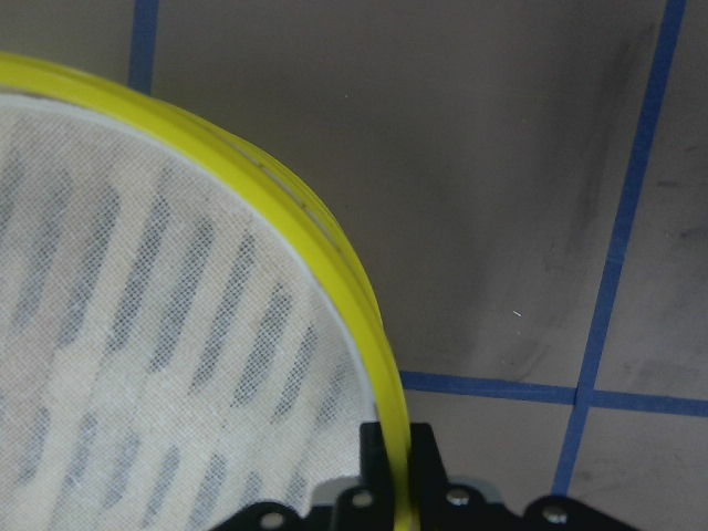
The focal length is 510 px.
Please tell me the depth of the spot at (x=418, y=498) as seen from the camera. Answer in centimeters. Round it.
12 cm.

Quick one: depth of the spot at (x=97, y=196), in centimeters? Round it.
15 cm.

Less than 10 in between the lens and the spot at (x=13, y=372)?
Yes.

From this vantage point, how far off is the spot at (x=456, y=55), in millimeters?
240 mm.

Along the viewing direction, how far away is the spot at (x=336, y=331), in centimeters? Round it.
16 cm.

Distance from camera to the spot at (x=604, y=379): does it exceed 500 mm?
No.

